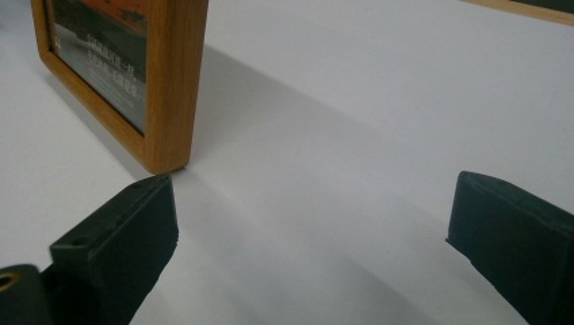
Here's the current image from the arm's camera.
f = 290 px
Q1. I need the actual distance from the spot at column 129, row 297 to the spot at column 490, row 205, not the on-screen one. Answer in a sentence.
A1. The distance separating the spot at column 129, row 297 and the spot at column 490, row 205 is roughly 9.0cm.

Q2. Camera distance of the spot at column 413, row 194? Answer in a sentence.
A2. Judging by eye, the spot at column 413, row 194 is 15.1cm from the camera.

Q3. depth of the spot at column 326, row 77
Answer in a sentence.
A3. The camera is separated from the spot at column 326, row 77 by 21.7cm.

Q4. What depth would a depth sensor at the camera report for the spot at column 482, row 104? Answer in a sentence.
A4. The spot at column 482, row 104 is at a depth of 19.8cm.

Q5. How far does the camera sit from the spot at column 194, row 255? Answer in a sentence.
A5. Relative to the camera, the spot at column 194, row 255 sits at a depth of 13.1cm.

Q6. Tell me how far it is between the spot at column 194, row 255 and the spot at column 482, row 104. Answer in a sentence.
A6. The distance separating the spot at column 194, row 255 and the spot at column 482, row 104 is roughly 20.4cm.

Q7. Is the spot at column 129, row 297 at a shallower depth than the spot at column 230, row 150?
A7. Yes.

